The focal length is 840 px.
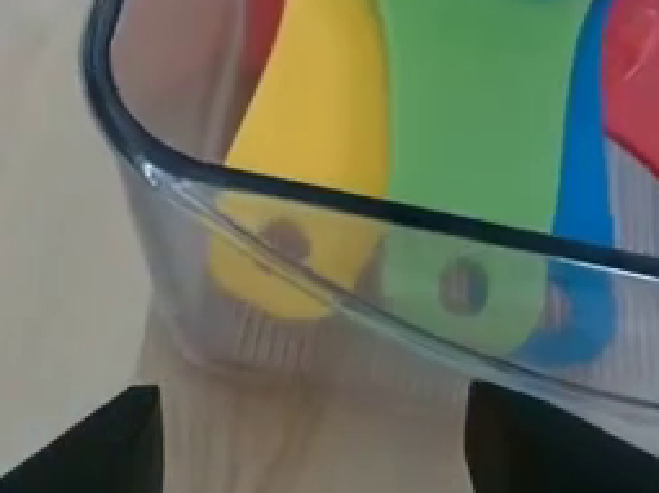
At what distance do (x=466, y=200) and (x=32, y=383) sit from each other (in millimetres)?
105

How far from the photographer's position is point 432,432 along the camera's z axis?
198mm

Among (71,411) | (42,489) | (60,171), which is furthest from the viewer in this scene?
(60,171)

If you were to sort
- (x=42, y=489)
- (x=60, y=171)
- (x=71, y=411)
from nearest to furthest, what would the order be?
1. (x=42, y=489)
2. (x=71, y=411)
3. (x=60, y=171)

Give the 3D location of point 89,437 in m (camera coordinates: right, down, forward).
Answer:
(-0.025, 0.020, 0.084)

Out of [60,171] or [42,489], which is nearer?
[42,489]

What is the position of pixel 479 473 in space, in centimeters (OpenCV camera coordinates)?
(1.8, 2.8, 10.3)

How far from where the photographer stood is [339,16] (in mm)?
155

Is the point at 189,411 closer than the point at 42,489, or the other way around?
the point at 42,489

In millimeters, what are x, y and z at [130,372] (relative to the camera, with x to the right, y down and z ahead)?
(-46, 29, 189)

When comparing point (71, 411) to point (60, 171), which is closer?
point (71, 411)

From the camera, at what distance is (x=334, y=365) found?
0.20 metres

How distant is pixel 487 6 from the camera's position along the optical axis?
0.526ft

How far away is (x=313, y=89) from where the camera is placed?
0.495ft

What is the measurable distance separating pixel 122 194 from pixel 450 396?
0.10 metres

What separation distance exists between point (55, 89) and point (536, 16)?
0.414 feet

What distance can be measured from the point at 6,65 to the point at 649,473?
0.644 ft

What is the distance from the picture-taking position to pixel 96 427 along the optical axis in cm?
8.8

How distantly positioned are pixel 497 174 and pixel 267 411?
3.08 inches

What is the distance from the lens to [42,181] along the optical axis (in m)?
0.21

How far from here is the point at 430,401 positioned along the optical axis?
201mm

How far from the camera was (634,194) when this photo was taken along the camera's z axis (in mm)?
238
